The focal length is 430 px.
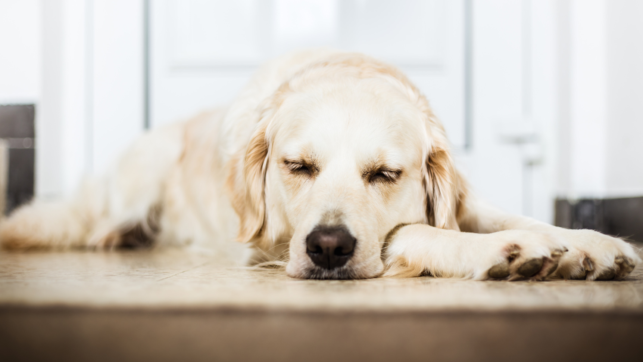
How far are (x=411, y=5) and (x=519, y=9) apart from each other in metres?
0.69

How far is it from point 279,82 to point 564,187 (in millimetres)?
1949

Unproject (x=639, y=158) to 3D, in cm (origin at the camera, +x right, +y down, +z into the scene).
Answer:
(163, -11, 220)

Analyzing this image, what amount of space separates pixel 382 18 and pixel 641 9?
136cm

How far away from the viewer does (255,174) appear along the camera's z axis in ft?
5.20

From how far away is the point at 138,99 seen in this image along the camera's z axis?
282 centimetres

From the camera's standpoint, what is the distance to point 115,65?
283 centimetres

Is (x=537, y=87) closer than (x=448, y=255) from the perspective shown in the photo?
No

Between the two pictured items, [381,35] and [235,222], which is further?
[381,35]

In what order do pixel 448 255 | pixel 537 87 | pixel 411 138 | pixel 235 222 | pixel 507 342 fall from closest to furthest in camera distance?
pixel 507 342 → pixel 448 255 → pixel 411 138 → pixel 235 222 → pixel 537 87

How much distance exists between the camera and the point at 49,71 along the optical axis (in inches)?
111

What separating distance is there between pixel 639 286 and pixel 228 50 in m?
2.50

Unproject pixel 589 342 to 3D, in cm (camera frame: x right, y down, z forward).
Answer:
(41, 24, 66)

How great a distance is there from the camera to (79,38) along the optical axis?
283 centimetres

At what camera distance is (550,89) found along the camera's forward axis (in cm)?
273

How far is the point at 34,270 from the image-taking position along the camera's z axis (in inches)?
48.9

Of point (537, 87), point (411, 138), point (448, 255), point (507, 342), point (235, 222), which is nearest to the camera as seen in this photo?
point (507, 342)

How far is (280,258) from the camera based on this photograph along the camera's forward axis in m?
1.51

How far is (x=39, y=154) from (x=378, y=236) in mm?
2594

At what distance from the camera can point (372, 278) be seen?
112cm

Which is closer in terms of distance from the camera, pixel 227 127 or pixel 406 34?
pixel 227 127

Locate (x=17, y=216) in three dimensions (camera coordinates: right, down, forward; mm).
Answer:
(-1506, 174, 2145)

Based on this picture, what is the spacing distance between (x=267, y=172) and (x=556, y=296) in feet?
3.38
